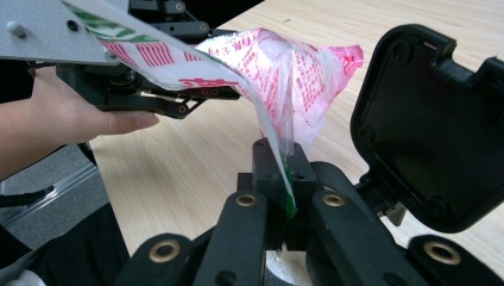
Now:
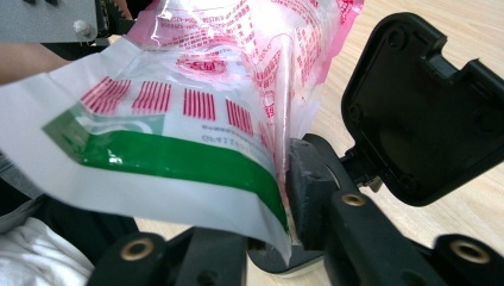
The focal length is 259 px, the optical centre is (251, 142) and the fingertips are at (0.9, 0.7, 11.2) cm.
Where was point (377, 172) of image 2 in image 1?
[398, 197]
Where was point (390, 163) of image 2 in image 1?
[412, 187]
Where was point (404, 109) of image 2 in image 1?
[420, 123]
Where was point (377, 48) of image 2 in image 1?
[382, 64]
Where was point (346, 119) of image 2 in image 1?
[357, 143]
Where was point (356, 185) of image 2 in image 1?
[375, 214]
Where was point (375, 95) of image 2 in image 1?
[385, 114]
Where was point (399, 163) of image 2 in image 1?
[423, 186]
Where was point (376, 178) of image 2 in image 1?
[397, 204]
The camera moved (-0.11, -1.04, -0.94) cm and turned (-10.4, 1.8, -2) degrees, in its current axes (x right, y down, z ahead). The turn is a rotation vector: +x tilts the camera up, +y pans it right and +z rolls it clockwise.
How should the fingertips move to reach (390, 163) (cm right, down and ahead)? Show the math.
Same point in image 1: (412, 187)
Lens distortion: small
Corrected for the turn = (412, 187) rotated by (10.4, -1.8, 2) degrees = (398, 144)
Disparity in y = 144 - 163 = -19 px
Pixels from centre = 144 - 142 = 2 px
Depth = (focal length · move down - pixels from centre · move ahead) / disparity = (259 · (-1.04) - 2 · (-0.94)) / (-19) = (-269.36 - (-1.88)) / (-19) = -267.48 / (-19) = 14.1 cm
Right of the camera = (x - centre x) · depth / focal length = (390 - 251) · 14.1 / 259 = 7.6 cm
Down from the camera = (y - centre y) · depth / focal length = (163 - 142) · 14.1 / 259 = 1.1 cm
From the fingertips = (right, down, depth) - fingertips = (7.6, 1.1, 14.1) - (0.9, 0.7, 11.2) = (6.7, 0.4, 2.9) cm
Between the fingers? no
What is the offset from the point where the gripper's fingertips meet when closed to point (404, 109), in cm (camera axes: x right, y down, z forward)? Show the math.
Same point in image 1: (420, 123)
Lens distortion: small
Corrected for the turn = (420, 123) rotated by (10.4, -1.8, 2) degrees = (415, 81)
Disparity in y = 81 - 109 = -28 px
Pixels from centre = 81 - 142 = -61 px
Depth = (focal length · move down - pixels from centre · move ahead) / disparity = (259 · (-1.04) - (-61) · (-0.94)) / (-28) = (-269.36 - 57.34) / (-28) = -326.7 / (-28) = 11.7 cm
Right of the camera = (x - centre x) · depth / focal length = (404 - 251) · 11.7 / 259 = 6.9 cm
Down from the camera = (y - centre y) · depth / focal length = (109 - 142) · 11.7 / 259 = -1.5 cm
From the fingertips = (right, down, depth) - fingertips = (6.9, -1.5, 11.7) - (0.9, 0.7, 11.2) = (6.0, -2.2, 0.5) cm
Between the fingers? no
